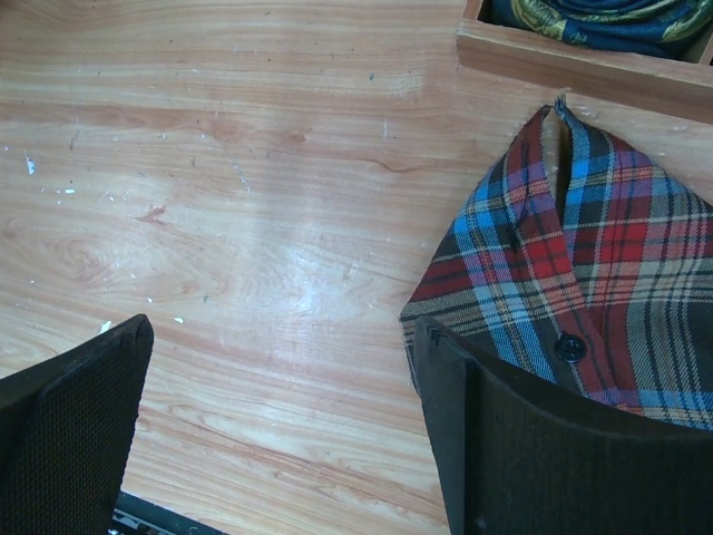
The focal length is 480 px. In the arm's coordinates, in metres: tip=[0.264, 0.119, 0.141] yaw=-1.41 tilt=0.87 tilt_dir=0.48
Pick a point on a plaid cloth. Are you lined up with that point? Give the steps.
Plaid cloth: pixel (643, 278)
Spot straight below the gripper: (373, 288)
Error right in the image ≈ 0.126 m
Error up in the image ≈ 0.010 m
Image right, in the arm's axes = (cos(yaw), sin(yaw)) = (cos(-1.41), sin(-1.41)) = (0.160, -0.987)
Image up, in the arm's axes = (-sin(yaw), cos(yaw)) = (0.987, 0.160)
Move = error right × image right + error up × image up = 0.126 × (0.160, -0.987) + 0.010 × (0.987, 0.160) = (0.030, -0.123) m
Goal = tip + move = (0.264, 0.119) + (0.030, -0.123) = (0.294, -0.004) m
Distance to move = √(0.030² + (-0.123)²) = 0.127 m
Lined up (within 0.02 m)? 0.127 ≥ 0.02, so no
